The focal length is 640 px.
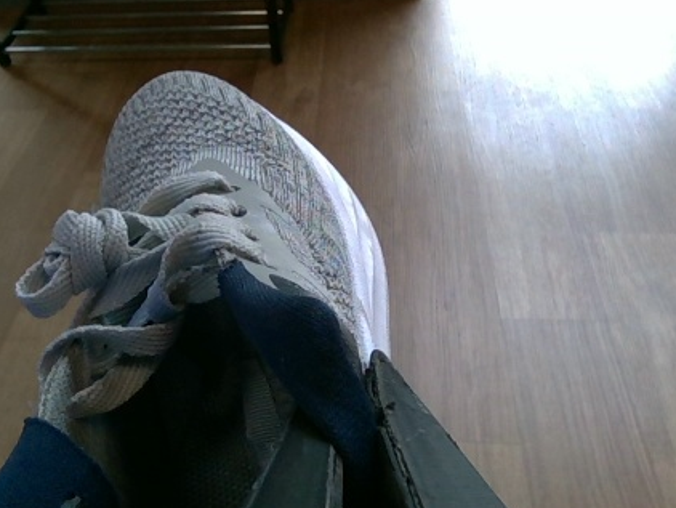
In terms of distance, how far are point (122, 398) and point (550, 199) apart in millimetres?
798

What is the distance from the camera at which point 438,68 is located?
107.2 cm

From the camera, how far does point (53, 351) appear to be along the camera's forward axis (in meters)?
0.112

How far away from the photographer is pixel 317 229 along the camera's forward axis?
0.482 feet

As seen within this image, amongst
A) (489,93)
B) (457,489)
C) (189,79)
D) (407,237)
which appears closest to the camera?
(457,489)

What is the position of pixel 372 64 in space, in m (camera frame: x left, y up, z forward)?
(-0.058, 0.324, 1.084)

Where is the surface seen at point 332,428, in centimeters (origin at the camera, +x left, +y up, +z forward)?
(0.1, -2.1, 7.6)

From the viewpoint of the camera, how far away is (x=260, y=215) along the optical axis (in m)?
0.128

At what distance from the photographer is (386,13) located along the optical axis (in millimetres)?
1220

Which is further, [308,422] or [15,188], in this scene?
[15,188]

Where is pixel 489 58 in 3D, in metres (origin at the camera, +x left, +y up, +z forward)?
(-0.258, 0.336, 1.095)

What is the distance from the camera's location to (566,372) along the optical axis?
0.667 metres

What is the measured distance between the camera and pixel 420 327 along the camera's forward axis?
2.293 feet

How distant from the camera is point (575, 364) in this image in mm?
673

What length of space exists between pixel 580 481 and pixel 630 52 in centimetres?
80.3

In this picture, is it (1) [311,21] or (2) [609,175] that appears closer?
(2) [609,175]

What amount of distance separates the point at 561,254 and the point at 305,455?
75.8cm

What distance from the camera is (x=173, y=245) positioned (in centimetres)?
10.5

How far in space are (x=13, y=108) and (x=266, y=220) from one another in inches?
42.32

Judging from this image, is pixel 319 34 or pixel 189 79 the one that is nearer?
pixel 189 79

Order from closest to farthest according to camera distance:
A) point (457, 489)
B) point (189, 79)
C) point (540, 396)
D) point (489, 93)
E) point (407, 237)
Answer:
point (457, 489) < point (189, 79) < point (540, 396) < point (407, 237) < point (489, 93)

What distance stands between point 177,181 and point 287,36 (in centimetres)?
109.8

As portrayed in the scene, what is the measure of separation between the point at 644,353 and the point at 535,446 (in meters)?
0.170
